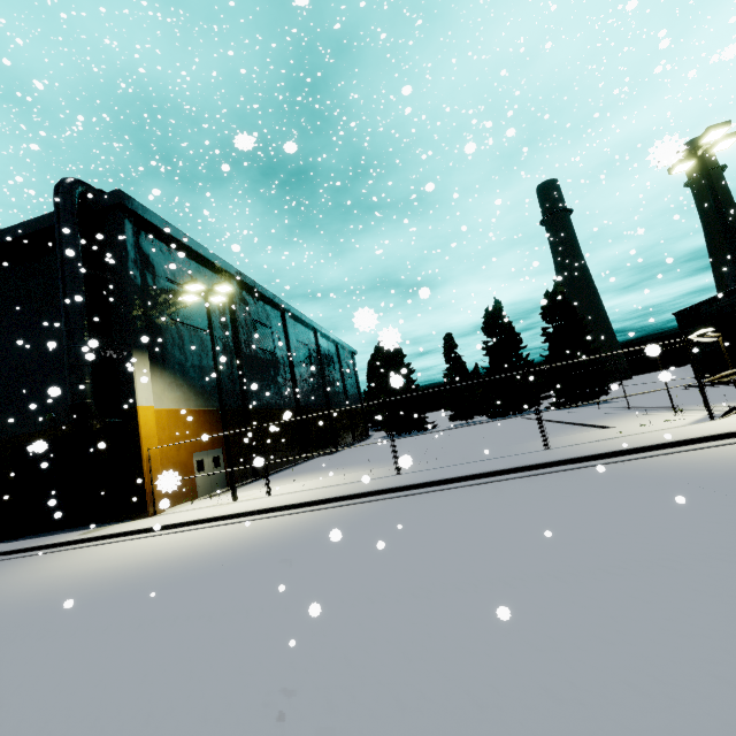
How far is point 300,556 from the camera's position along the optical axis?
25.6 feet

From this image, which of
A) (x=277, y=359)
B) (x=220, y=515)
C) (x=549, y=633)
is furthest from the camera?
(x=277, y=359)

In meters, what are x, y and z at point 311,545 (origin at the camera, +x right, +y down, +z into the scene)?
(-1.30, 4.05, 8.38)

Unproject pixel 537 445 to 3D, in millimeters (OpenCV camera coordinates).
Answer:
(6867, 3143, 14898)

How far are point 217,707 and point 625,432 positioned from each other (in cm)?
1508

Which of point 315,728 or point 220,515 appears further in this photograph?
point 220,515

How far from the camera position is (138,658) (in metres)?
4.89

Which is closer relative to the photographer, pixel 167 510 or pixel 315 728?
pixel 315 728

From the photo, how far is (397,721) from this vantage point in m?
3.05

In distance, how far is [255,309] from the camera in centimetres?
3244

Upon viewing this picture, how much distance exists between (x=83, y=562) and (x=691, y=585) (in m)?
14.6

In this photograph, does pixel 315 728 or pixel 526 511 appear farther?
pixel 526 511

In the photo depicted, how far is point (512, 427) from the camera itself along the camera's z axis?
89.8 ft

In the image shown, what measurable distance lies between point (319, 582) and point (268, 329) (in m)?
30.4

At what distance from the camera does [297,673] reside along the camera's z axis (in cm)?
394

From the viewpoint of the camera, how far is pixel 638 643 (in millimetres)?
3383

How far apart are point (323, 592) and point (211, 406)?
19585 millimetres

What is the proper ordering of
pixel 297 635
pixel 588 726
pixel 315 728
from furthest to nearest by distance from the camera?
pixel 297 635, pixel 315 728, pixel 588 726

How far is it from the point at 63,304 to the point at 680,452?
23.7 m

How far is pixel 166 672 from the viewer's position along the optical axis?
14.6 feet

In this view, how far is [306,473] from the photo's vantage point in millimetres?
23469

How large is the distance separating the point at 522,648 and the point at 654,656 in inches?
43.1

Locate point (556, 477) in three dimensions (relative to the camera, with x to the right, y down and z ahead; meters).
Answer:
(5.20, 3.04, 10.18)
